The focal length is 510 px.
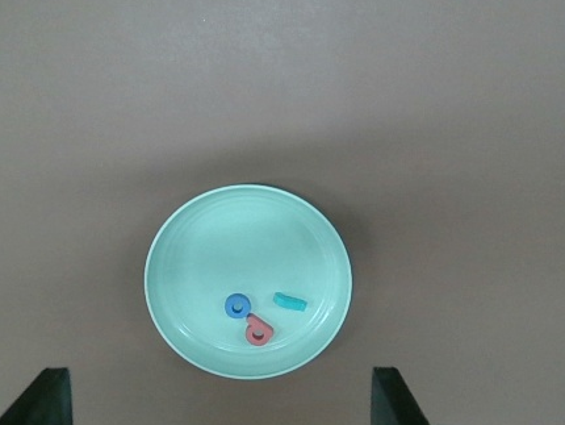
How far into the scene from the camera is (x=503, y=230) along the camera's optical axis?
20.12 inches

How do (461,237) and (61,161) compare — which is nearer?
(61,161)

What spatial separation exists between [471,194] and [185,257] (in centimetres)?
28.3

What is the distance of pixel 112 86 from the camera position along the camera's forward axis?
460 millimetres

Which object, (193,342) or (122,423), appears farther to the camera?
(122,423)

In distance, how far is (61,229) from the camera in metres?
0.49

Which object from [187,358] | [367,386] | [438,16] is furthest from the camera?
[367,386]

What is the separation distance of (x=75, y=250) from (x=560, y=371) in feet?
1.69

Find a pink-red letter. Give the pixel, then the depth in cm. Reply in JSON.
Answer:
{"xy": [260, 332], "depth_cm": 52.0}

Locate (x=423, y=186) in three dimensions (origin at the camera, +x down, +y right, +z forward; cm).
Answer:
(-2.6, 13.5, 49.7)

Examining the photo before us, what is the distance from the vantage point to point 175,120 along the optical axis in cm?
47.1

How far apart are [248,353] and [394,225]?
0.19 meters

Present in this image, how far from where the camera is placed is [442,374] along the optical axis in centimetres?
54.8

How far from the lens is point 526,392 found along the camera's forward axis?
55.8 centimetres

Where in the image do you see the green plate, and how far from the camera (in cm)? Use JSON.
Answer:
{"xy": [225, 246], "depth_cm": 49.9}

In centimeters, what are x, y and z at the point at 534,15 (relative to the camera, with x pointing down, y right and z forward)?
(-17.8, 22.7, 46.1)

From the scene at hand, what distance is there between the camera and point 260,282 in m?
0.51

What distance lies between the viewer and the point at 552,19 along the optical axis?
0.46 meters

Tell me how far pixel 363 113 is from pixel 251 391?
12.13 inches
